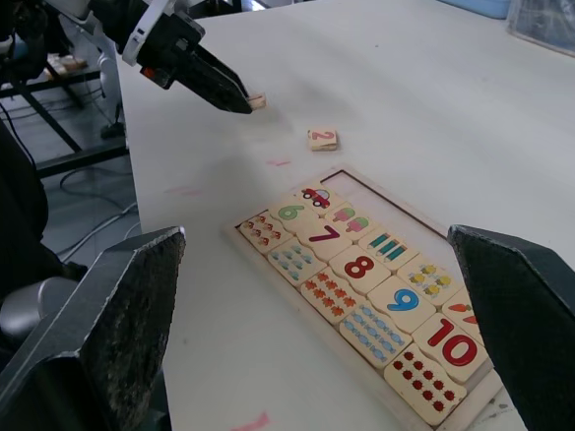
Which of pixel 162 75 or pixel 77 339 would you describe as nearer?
pixel 77 339

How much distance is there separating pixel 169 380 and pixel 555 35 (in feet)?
2.009

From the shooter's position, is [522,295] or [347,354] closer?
[522,295]

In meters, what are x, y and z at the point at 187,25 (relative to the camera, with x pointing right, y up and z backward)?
(-0.086, 0.164, -0.327)

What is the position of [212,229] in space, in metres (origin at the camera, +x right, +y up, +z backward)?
(-0.059, -0.011, -0.301)

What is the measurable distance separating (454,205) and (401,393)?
162 mm

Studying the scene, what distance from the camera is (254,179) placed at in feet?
1.129

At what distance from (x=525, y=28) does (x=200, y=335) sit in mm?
605

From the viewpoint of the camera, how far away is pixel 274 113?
429 mm

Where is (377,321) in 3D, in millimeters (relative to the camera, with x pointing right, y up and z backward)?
(53, -63, -230)

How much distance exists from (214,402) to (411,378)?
10.6 centimetres

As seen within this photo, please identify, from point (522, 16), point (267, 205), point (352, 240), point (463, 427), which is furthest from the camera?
point (522, 16)

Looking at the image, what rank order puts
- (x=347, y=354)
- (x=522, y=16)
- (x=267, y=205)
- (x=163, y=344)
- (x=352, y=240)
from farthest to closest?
(x=522, y=16), (x=267, y=205), (x=352, y=240), (x=347, y=354), (x=163, y=344)

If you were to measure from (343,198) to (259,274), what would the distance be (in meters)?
0.097

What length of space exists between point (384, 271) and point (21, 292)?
38.5 centimetres

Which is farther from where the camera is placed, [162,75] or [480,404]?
[162,75]

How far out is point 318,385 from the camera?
208mm

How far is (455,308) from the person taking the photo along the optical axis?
0.769 ft

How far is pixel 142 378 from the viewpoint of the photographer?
7.2 cm

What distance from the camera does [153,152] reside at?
1.270 ft

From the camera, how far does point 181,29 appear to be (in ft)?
1.065

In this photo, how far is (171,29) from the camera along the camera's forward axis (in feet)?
1.057

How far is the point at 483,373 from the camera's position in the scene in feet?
0.672
